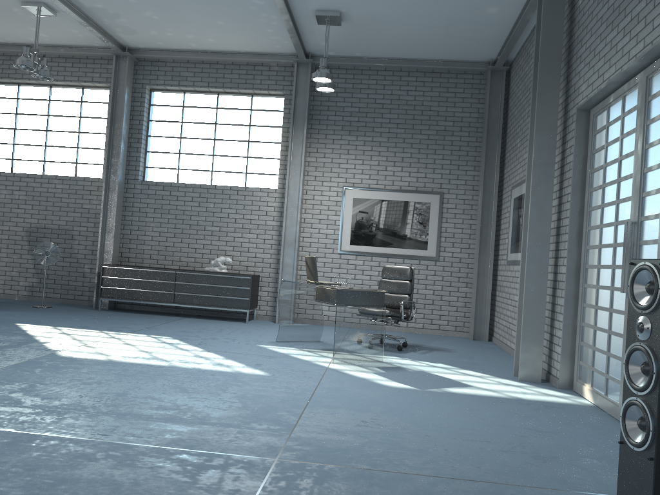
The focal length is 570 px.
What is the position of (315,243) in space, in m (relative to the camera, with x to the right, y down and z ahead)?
(-0.22, -0.06, 8.62)

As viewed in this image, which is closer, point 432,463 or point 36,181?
point 432,463

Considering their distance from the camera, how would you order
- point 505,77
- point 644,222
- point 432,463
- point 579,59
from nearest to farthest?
point 432,463, point 644,222, point 579,59, point 505,77

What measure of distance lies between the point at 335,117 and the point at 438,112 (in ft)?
5.05

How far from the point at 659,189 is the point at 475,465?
216 cm

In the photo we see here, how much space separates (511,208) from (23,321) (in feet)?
20.2

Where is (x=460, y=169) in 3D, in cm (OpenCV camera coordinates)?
(193, -115, 845)

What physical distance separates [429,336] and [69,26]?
22.1 feet

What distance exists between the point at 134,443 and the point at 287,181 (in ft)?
19.3

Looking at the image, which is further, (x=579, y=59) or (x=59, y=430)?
(x=579, y=59)

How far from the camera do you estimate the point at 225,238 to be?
875cm

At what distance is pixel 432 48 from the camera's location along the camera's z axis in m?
7.88

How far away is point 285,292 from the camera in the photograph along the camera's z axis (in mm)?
6662

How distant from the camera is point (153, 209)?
29.1 ft

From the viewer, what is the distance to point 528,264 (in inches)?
208

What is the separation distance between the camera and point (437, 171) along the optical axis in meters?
8.47

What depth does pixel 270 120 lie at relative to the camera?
29.3 ft

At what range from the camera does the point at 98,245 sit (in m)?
8.63

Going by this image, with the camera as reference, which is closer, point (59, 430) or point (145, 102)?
point (59, 430)

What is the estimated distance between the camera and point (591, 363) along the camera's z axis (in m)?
4.61

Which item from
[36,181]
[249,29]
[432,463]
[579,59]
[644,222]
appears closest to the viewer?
[432,463]

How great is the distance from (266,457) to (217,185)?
649cm

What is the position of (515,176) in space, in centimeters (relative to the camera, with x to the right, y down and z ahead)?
(240, -91, 740)
